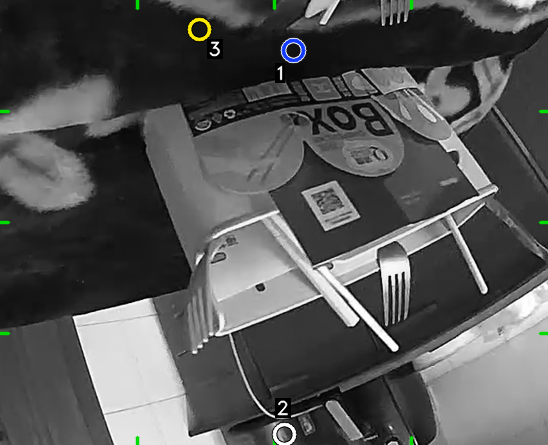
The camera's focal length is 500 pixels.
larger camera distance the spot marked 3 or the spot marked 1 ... the spot marked 1
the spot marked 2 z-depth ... 1.40 m
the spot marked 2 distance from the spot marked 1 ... 1.36 m
